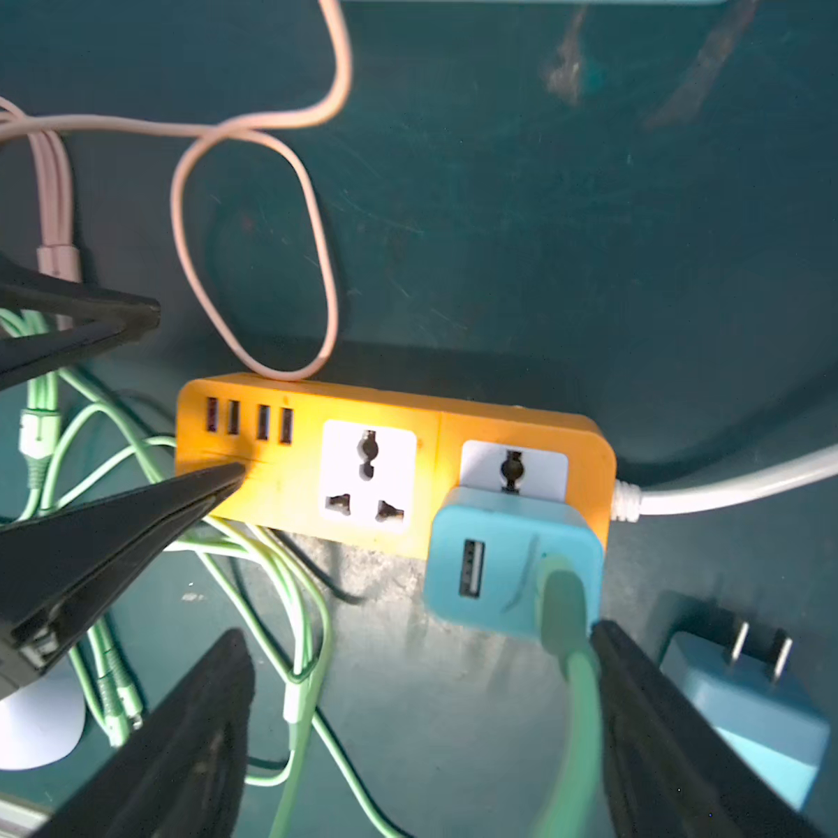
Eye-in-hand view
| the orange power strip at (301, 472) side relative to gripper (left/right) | left |
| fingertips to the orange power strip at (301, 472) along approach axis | 7.9 centimetres |
